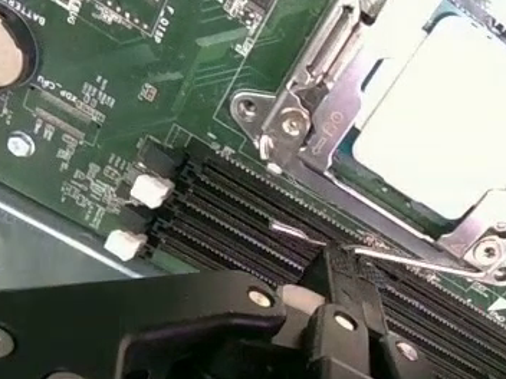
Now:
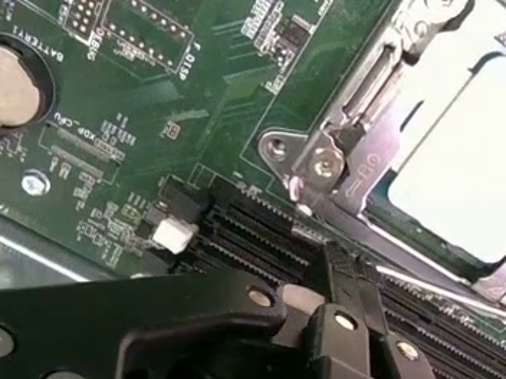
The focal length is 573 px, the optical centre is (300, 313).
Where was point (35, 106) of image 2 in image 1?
[18, 68]
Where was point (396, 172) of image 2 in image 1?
[359, 130]
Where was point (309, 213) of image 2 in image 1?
[279, 172]
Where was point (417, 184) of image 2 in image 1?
[380, 142]
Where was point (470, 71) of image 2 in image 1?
[425, 30]
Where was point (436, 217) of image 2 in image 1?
[398, 173]
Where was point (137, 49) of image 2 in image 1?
[114, 13]
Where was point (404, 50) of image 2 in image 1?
[362, 11]
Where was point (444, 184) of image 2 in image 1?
[405, 141]
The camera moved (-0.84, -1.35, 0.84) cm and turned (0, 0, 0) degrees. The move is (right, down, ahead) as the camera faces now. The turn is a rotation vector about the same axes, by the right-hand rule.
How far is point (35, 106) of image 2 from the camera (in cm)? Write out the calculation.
Same point in image 1: (18, 68)
Lens distortion: small
With the camera's turn undone = (18, 68) rotated by (0, 0, 0) degrees = (18, 68)
Disparity in y = 68 - 106 = -38 px
Pixels from centre = 68 - 313 = -245 px
Depth = (focal length * move down - pixels from centre * move ahead) / disparity = (573 * (-1.35) - (-245) * 0.84) / (-38) = (-773.55 - (-205.8)) / (-38) = -567.75 / (-38) = 14.9 cm
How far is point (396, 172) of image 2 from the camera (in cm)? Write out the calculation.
Same point in image 1: (359, 130)
Lens distortion: small
With the camera's turn undone = (359, 130) rotated by (0, 0, 0) degrees = (359, 130)
Disparity in y = 130 - 172 = -42 px
Pixels from centre = 130 - 313 = -183 px
Depth = (focal length * move down - pixels from centre * move ahead) / disparity = (573 * (-1.35) - (-183) * 0.84) / (-42) = (-773.55 - (-153.72)) / (-42) = -619.83 / (-42) = 14.8 cm
